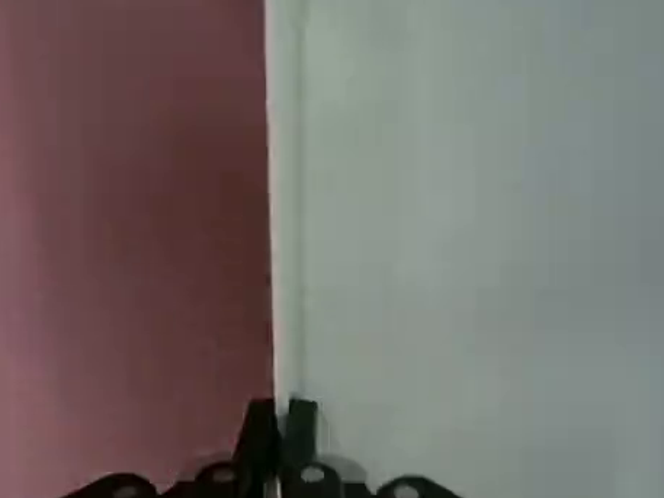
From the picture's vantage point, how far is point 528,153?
14.9 centimetres

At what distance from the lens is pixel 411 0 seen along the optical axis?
14.5 cm

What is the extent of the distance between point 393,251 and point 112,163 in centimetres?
10.8

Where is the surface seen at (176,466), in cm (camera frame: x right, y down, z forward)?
(-6.5, 9.1, 23.2)

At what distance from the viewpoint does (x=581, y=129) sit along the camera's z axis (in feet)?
0.490

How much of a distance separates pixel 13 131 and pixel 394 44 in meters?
0.132

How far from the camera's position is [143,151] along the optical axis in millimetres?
196

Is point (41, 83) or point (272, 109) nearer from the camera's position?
point (272, 109)

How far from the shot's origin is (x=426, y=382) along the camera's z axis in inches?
6.22

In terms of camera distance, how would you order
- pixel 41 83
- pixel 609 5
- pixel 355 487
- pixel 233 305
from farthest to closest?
pixel 233 305 → pixel 41 83 → pixel 609 5 → pixel 355 487

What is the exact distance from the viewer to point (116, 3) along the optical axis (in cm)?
18.1

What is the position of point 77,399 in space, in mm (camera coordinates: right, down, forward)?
(-101, 60, 220)

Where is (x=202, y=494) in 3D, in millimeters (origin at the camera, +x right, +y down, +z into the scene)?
(-24, 45, 102)

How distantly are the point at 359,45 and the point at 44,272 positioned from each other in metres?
0.141

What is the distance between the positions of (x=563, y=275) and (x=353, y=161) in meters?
0.065

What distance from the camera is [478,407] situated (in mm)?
161

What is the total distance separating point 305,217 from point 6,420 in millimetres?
160

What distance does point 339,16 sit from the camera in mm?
145

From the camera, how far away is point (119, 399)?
0.727 feet

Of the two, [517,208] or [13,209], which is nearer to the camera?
[517,208]

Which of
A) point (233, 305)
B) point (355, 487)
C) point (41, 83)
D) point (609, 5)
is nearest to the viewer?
point (355, 487)

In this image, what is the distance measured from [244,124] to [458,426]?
121 mm

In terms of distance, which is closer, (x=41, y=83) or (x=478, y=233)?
(x=478, y=233)
